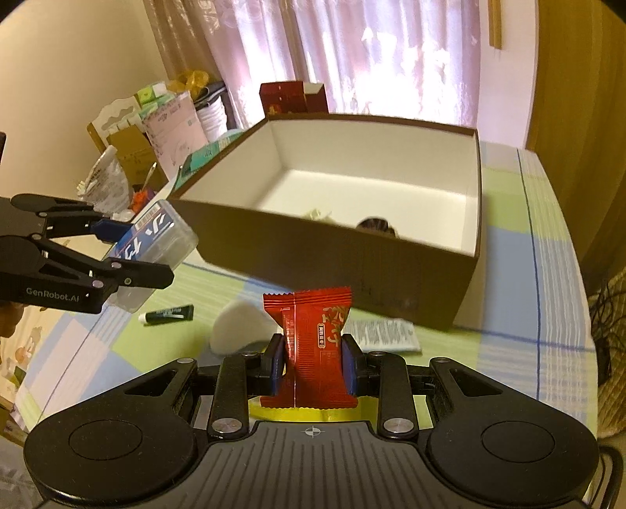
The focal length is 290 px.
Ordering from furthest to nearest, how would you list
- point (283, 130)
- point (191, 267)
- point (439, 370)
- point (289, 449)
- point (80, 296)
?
point (283, 130) > point (191, 267) > point (80, 296) > point (439, 370) > point (289, 449)

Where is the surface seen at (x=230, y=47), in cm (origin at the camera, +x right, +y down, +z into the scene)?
(-46.1, -123.8, 121.7)

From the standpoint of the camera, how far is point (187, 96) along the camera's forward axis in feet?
3.800

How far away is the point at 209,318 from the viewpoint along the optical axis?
343 millimetres

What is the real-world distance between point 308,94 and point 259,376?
0.463 meters

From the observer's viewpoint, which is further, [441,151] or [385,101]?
[385,101]

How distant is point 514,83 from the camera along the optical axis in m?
0.487

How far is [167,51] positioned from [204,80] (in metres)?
0.493

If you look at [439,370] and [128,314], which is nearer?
[439,370]

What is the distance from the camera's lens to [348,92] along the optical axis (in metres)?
1.280

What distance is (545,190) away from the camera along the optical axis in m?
0.384

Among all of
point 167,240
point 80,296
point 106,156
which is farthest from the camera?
point 106,156

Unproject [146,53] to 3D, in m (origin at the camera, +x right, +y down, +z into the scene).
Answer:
(-1.089, -1.418, 1.266)

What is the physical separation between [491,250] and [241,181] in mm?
377

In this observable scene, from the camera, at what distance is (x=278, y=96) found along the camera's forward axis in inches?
17.35

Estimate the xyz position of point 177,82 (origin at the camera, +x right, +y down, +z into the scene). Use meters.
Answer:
(-0.732, -1.020, 1.208)

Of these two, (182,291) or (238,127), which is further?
(238,127)

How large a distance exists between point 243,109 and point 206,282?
154.1cm

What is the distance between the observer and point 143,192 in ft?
3.427

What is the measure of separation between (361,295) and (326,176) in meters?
0.273

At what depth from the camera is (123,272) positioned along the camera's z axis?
0.505ft

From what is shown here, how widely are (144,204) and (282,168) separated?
30.73 inches

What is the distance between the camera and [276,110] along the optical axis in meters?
0.465
